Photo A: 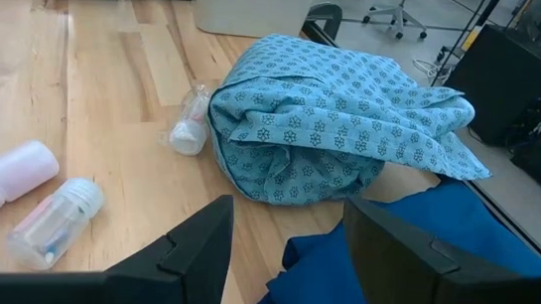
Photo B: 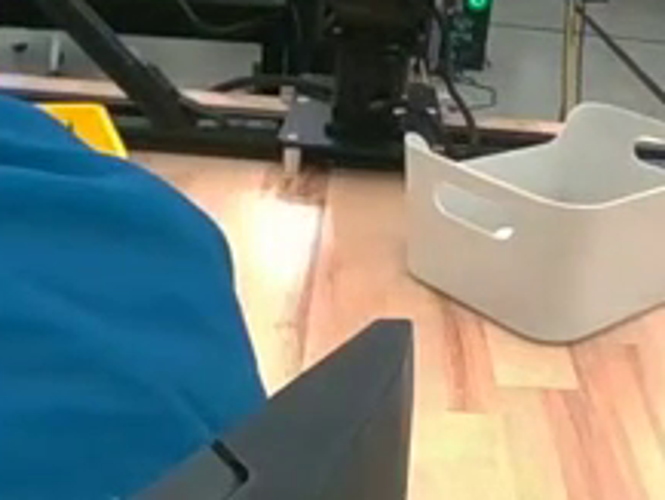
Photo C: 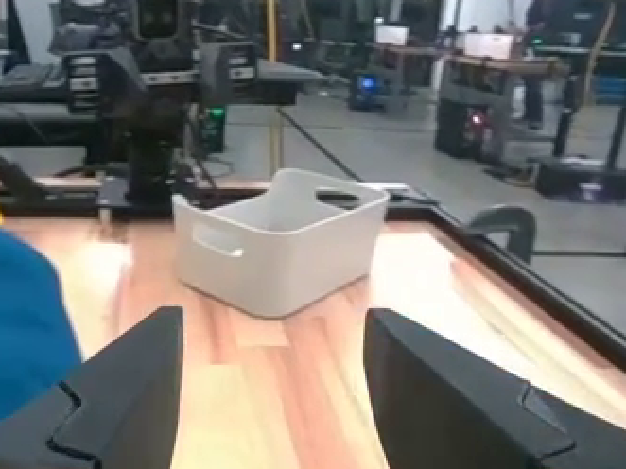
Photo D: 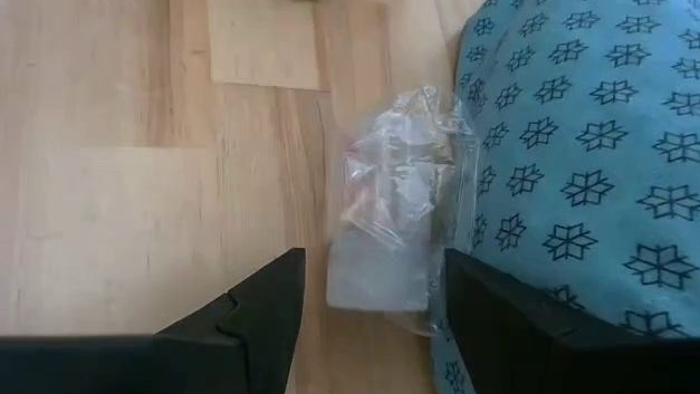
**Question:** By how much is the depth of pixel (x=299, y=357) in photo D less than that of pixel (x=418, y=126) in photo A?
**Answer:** 6.6 inches

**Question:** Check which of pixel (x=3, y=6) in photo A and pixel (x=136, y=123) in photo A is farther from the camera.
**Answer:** Pixel (x=3, y=6) in photo A

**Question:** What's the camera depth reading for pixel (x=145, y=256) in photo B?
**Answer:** 7.1 inches

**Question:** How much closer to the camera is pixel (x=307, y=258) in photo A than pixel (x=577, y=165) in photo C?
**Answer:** 163.5 inches

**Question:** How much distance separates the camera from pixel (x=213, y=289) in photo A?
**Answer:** 3.1 inches

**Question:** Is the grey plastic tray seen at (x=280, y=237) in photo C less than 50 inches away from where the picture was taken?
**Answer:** Yes

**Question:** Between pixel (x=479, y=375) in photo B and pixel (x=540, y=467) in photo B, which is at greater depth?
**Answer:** Pixel (x=479, y=375) in photo B

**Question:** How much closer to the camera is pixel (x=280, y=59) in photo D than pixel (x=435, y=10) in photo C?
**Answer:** 196.9 inches

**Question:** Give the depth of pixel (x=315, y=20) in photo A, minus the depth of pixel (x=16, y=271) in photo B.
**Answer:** 17.7 inches

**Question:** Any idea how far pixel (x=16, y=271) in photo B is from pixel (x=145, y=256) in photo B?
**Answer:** 1.1 inches

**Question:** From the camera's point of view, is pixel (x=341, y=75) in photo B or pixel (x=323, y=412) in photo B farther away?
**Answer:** Pixel (x=341, y=75) in photo B

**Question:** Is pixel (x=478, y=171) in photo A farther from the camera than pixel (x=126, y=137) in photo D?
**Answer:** Yes

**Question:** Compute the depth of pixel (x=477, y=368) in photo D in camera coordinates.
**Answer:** 3.3 inches

